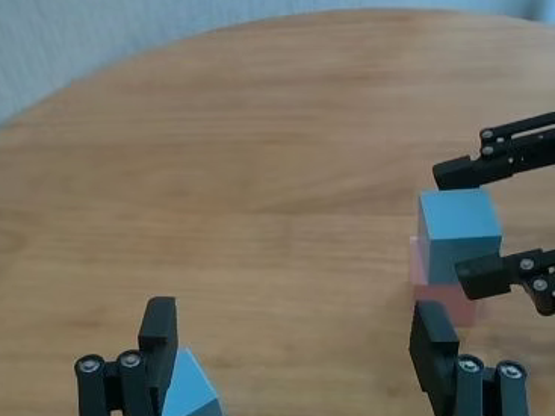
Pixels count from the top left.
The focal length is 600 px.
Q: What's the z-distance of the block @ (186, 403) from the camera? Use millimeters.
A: 240
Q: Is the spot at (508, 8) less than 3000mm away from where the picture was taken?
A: Yes
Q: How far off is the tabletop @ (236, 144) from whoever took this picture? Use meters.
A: 0.430
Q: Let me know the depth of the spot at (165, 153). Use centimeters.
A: 43.2
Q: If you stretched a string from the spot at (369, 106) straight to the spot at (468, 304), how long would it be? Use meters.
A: 0.206
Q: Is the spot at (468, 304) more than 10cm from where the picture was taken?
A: Yes
